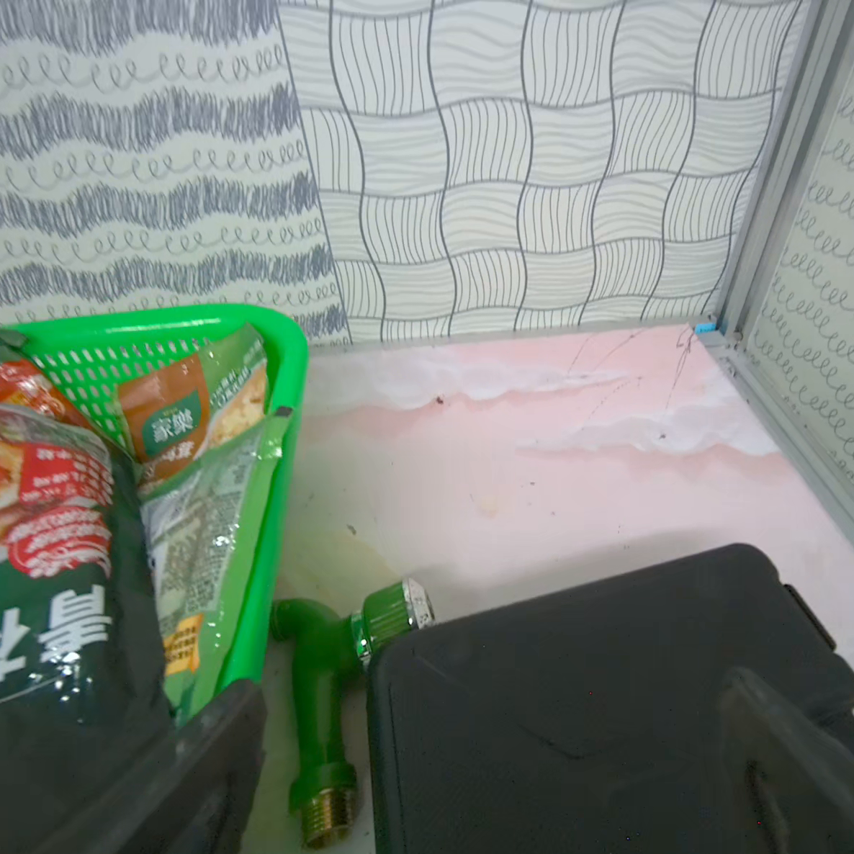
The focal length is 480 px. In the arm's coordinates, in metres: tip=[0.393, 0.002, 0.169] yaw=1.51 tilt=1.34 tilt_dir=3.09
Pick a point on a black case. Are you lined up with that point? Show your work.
Black case: pixel (610, 673)
Where the gripper would land if lowered vertically: (490, 828)
Error right in the image ≈ 0.046 m
Error up in the image ≈ 0.045 m
Image right, in the arm's axes = (cos(yaw), sin(yaw)) = (cos(1.51), sin(1.51)) = (0.061, 0.998)
Image up, in the arm's axes = (-sin(yaw), cos(yaw)) = (-0.998, 0.061)
Move = error right × image right + error up × image up = 0.046 × (0.061, 0.998) + 0.045 × (-0.998, 0.061) = (-0.042, 0.049) m
Target = tip + move = (0.393, 0.002) + (-0.042, 0.049) = (0.351, 0.051) m
Distance to move = √((-0.042)² + 0.049²) = 0.065 m
Lined up (within 0.02 m)? 0.065 ≥ 0.02, so no
